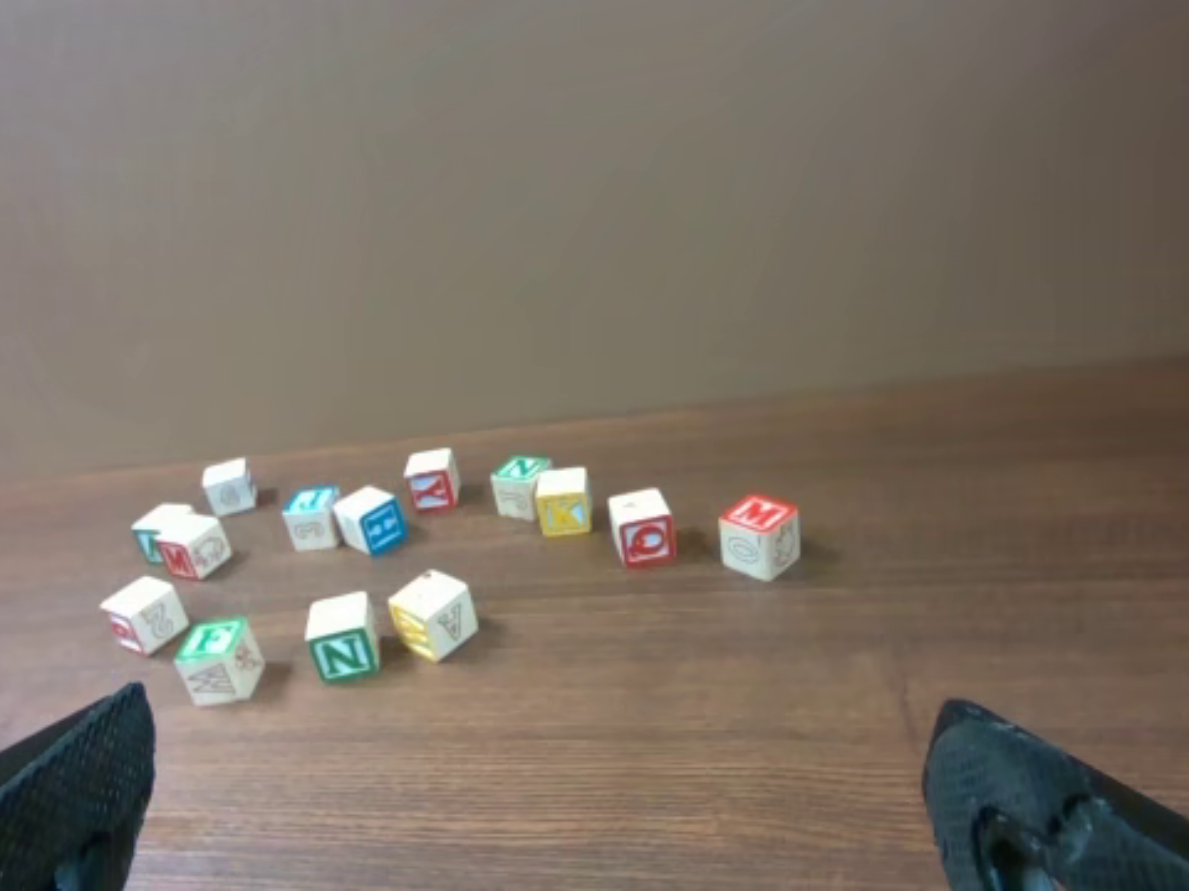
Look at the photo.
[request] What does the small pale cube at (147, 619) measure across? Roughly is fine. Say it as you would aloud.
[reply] four centimetres
